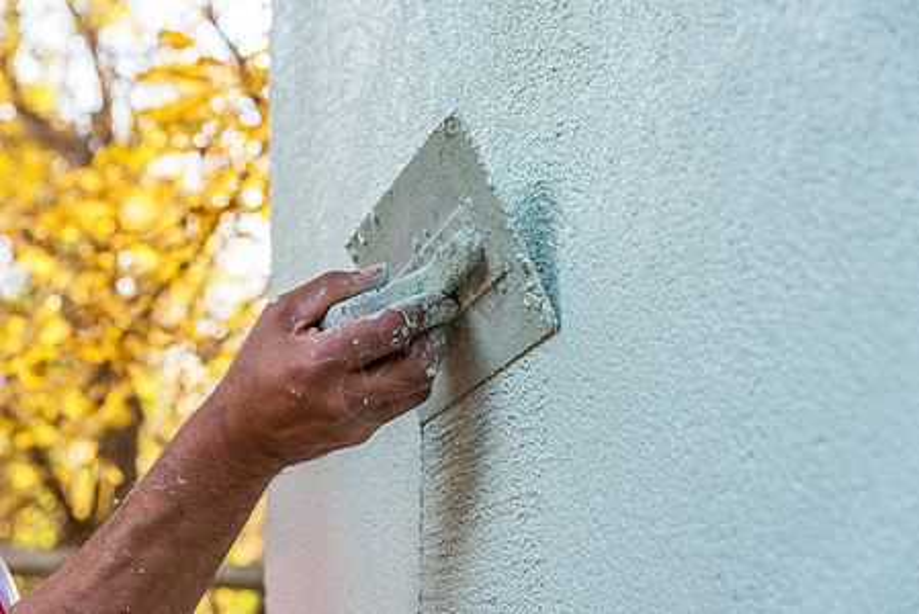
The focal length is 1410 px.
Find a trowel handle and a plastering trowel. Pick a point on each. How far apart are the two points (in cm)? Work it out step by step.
Trowel handle: pixel (416, 281), depth ≈ 100.1 cm
Plastering trowel: pixel (453, 260), depth ≈ 97.0 cm
Difference in the image plane ≈ 3.0 cm
Depth difference = 100.1 − 97.0 = 3.1 cm
Distance = √(difference in the image plane² + depth difference²) = √(3.0² + 3.1²) = 4.3 cm
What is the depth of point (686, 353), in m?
0.777
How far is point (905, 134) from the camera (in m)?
0.678
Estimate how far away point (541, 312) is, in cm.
91.9
